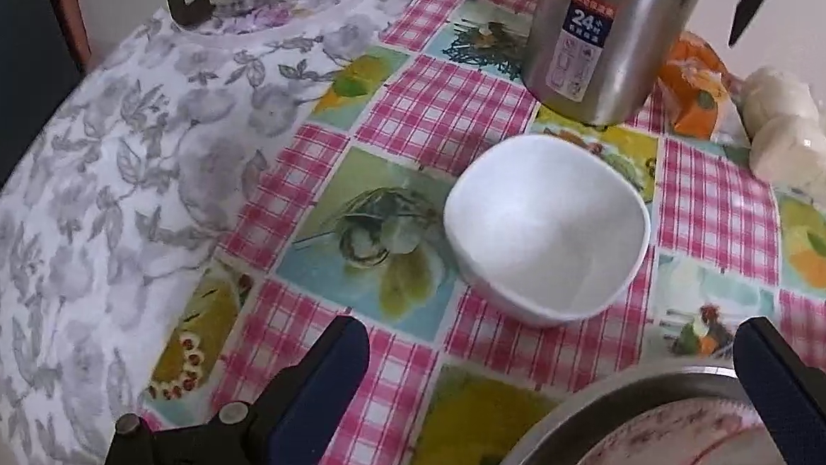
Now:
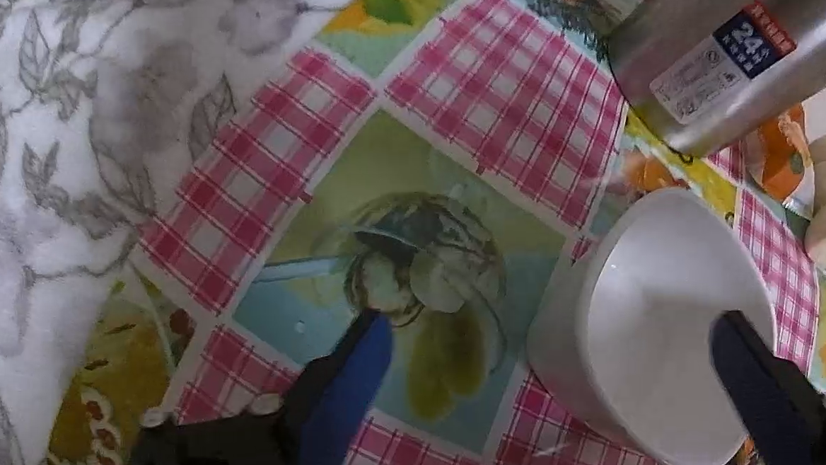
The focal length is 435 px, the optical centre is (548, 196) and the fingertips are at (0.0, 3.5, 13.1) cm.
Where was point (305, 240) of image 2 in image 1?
[315, 225]
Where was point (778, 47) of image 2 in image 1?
[605, 15]
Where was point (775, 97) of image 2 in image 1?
[635, 53]
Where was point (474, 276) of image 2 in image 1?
[422, 230]
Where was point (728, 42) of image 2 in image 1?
[574, 28]
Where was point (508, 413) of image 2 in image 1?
[452, 314]
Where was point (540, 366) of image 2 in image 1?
[471, 281]
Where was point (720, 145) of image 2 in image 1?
[630, 109]
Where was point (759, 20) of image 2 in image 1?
[583, 2]
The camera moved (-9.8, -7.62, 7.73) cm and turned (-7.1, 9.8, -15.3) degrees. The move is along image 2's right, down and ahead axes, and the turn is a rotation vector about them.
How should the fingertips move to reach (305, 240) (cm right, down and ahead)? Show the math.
Same point in image 1: (315, 225)
Lens distortion: too large to triangulate
Depth by eye ≈ 15.3 cm
Right of the camera ≈ -9.7 cm
Down from the camera ≈ 1.7 cm
Offset = (right, down, depth) - fingertips = (-9.7, 1.7, 15.3) - (0.0, 3.5, 13.1) = (-9.7, -1.8, 2.2) cm
Between the fingers? no
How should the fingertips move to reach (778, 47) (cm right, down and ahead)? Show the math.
Same point in image 1: (605, 15)
Lens distortion: too large to triangulate
Depth by eye ≈ 21.0 cm
Right of the camera ≈ 13.0 cm
Down from the camera ≈ -8.4 cm
Offset = (right, down, depth) - fingertips = (13.0, -8.4, 21.0) - (0.0, 3.5, 13.1) = (13.0, -11.9, 7.9) cm
Between the fingers? no
